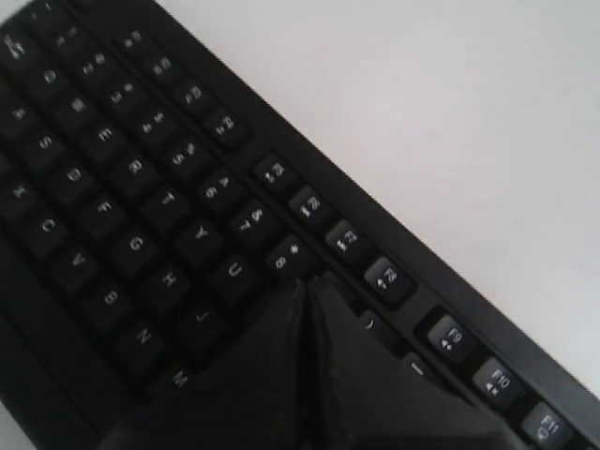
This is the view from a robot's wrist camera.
Left or right: which way must the jaws travel to line up with the keyboard at column 163, row 199?
Answer:
left
In the robot's wrist image, does the tool tip move up or down to aim at the keyboard at column 163, row 199?
Answer:
up
How far should I advance the hand so its fingertips are level with the keyboard at column 163, row 199 (millimeters)?
Answer:
approximately 62mm
